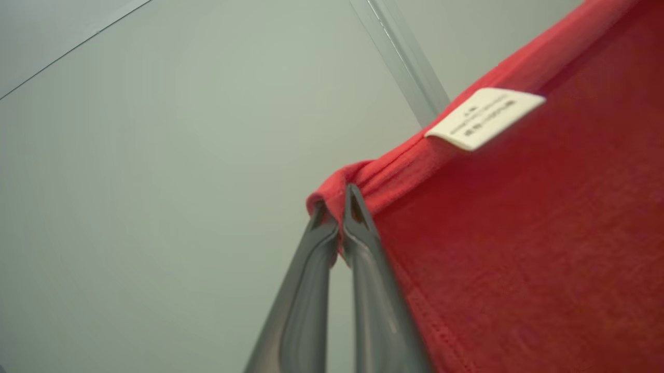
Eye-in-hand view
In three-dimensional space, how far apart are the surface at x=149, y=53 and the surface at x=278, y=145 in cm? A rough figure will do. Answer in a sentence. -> Going straight from the surface at x=149, y=53 to the surface at x=278, y=145 covers 22 centimeters.
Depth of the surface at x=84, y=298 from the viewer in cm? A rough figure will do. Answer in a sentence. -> From the viewpoint of this photo, the surface at x=84, y=298 is 39 centimeters away.
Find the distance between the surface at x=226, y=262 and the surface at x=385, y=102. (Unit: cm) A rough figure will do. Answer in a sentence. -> Measured point to point, the surface at x=226, y=262 and the surface at x=385, y=102 are 35 centimeters apart.
